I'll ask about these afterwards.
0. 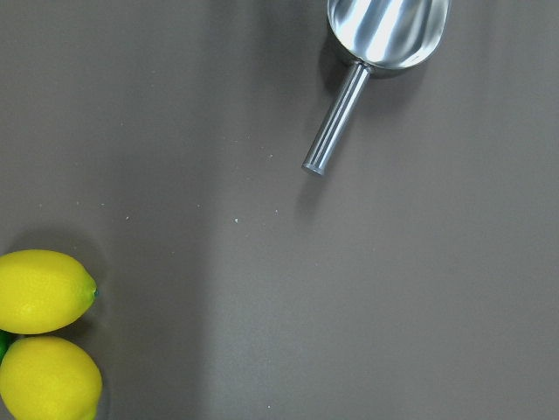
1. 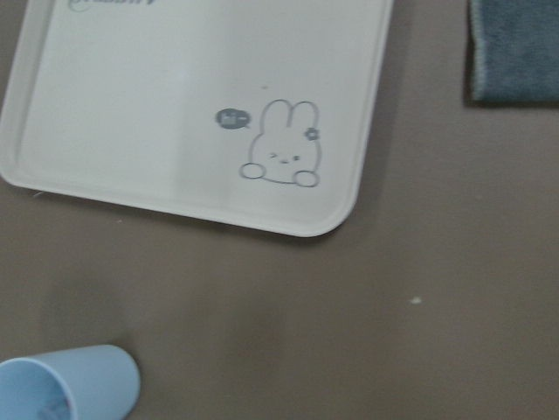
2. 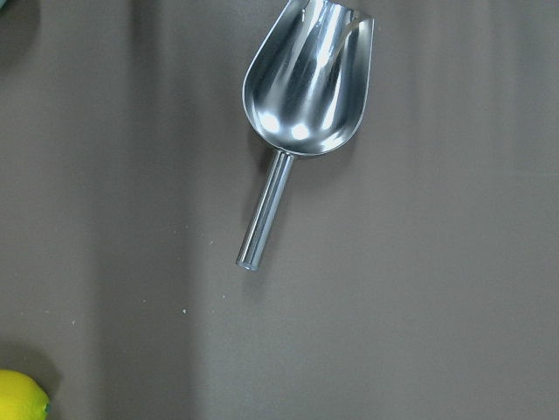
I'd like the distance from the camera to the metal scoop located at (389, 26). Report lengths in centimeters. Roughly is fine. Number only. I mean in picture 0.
33
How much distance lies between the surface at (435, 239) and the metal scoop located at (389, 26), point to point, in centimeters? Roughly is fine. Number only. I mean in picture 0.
19
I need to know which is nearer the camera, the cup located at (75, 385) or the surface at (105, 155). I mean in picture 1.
cup located at (75, 385)
